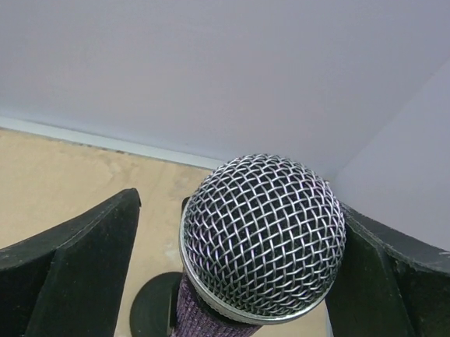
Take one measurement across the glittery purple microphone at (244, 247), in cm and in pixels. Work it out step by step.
True size ~ 4.7 cm
Endpoints: (179, 242), (342, 255)
Apparent size = sqrt((342 - 179)**2 + (255 - 242)**2) = 164 px
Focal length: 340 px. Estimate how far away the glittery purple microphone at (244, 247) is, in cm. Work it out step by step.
Depth = focal length * true size / apparent size = 340 * 4.7 / 164 = 9.7 cm
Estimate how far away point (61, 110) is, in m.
0.541
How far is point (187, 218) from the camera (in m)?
0.101
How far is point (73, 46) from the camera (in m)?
0.436
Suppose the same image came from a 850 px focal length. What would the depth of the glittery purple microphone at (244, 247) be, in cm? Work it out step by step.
Depth = focal length * true size / apparent size = 850 * 4.7 / 164 = 24.4 cm
